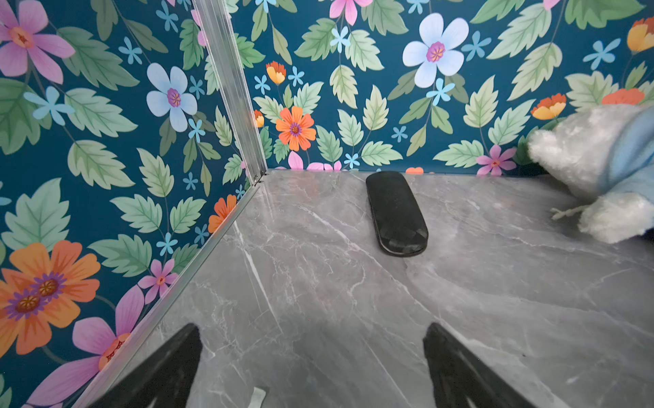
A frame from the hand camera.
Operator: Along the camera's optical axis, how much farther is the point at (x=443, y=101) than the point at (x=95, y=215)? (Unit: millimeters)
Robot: 109 millimetres.
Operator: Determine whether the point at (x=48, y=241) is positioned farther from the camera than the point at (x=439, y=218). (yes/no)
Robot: No.
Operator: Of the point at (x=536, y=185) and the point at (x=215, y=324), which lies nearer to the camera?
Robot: The point at (x=215, y=324).
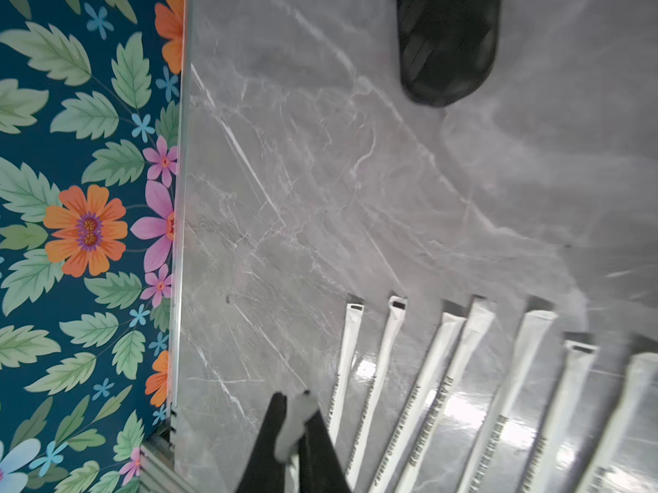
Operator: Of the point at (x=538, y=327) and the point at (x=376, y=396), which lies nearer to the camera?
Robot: The point at (x=538, y=327).
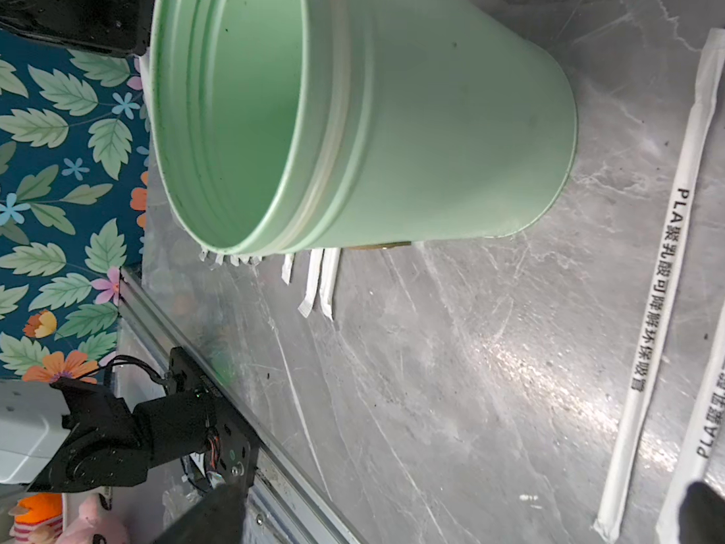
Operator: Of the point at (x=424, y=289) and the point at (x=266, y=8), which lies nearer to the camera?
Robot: The point at (x=266, y=8).
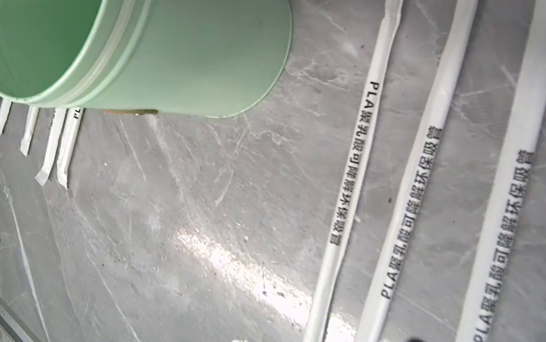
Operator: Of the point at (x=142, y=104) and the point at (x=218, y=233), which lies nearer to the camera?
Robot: The point at (x=142, y=104).
